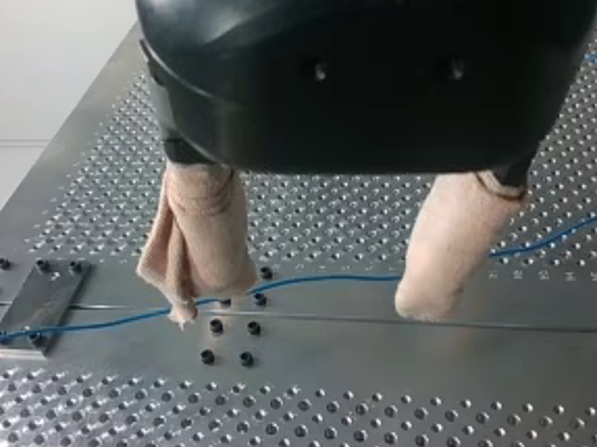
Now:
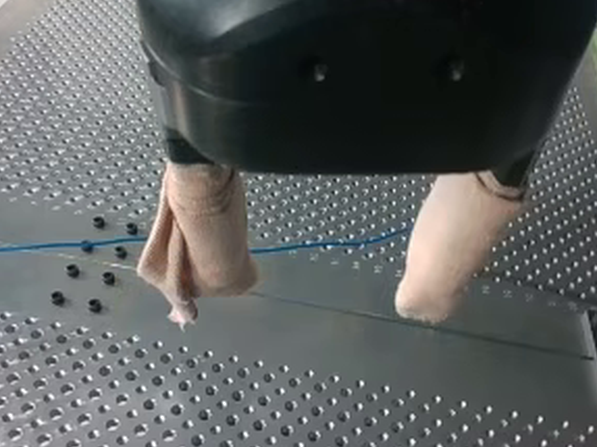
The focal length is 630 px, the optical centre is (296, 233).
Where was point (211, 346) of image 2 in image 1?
[378, 388]
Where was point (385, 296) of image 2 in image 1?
[561, 305]
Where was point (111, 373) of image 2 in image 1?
[278, 432]
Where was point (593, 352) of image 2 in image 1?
out of view
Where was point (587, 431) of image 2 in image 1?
out of view
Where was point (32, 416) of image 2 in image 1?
out of view
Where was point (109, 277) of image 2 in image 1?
[254, 328]
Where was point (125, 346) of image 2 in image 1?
[287, 400]
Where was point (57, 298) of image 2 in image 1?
[206, 358]
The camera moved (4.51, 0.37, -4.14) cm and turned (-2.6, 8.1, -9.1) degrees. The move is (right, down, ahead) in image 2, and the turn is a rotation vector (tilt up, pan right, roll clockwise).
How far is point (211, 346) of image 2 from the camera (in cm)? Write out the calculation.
In image 1: (378, 388)
Lens distortion: small
Without the rotation = (378, 388) rotated by (2.6, -8.1, 9.1) degrees = (266, 361)
Shift in x = 266 - 211 = 55 px
Pixels from centre = 266 - 296 = -30 px
Depth = (focal length * move right - pixels from centre * move ahead) / shift = (630 * 4.51 - (-30) * (-4.14)) / 55 = (2841.3 - 124.2) / 55 = 2717.1 / 55 = 49.4 cm
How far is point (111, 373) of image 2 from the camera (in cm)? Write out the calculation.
In image 1: (278, 432)
Lens distortion: small
Without the rotation = (278, 432) rotated by (2.6, -8.1, 9.1) degrees = (160, 392)
Shift in x = 160 - 111 = 49 px
Pixels from centre = 160 - 296 = -136 px
Depth = (focal length * move right - pixels from centre * move ahead) / shift = (630 * 4.51 - (-136) * (-4.14)) / 49 = (2841.3 - 563.04) / 49 = 2278.26 / 49 = 46.5 cm
